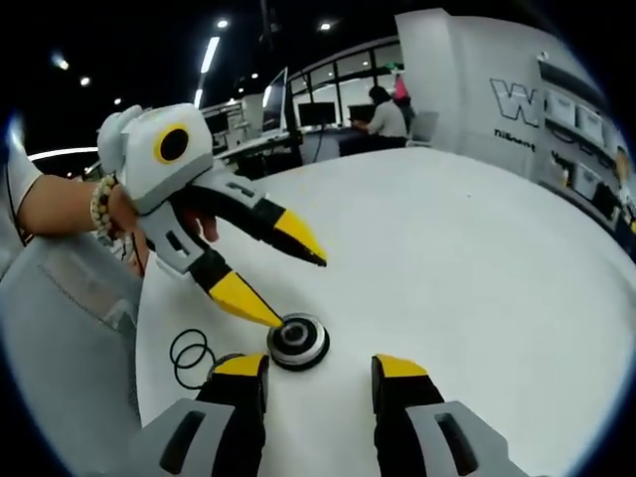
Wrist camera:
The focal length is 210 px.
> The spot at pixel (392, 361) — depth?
8.9 centimeters
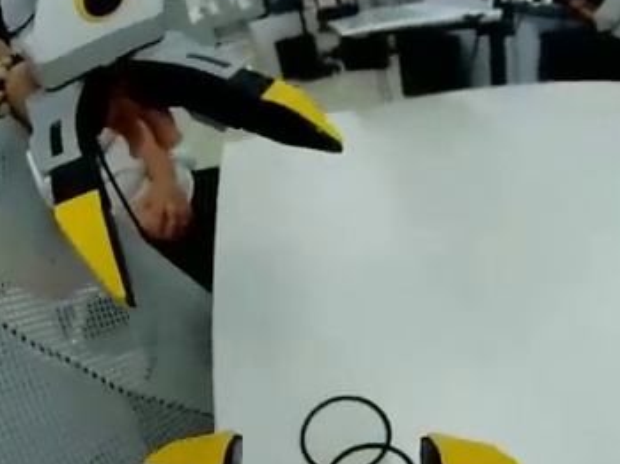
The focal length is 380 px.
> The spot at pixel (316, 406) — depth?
17.3 centimeters
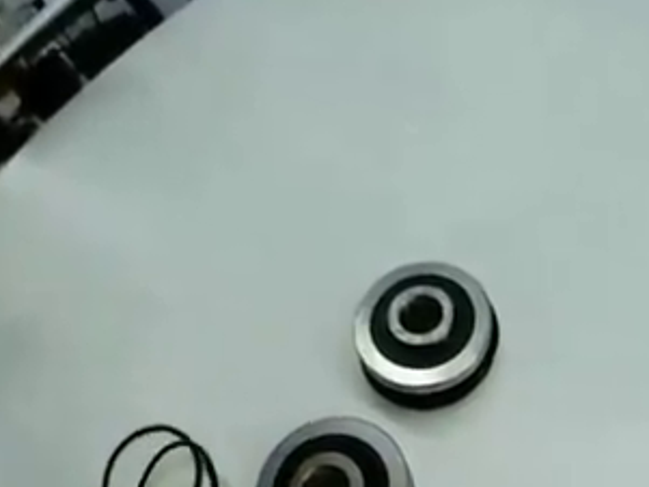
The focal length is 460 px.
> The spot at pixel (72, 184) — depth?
31.7 centimeters
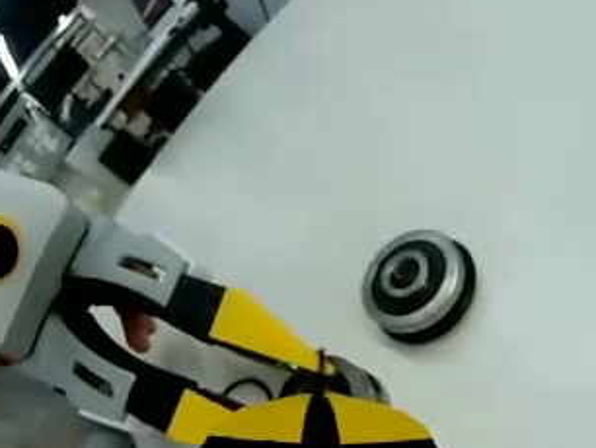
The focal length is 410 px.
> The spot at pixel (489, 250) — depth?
14.9 centimeters
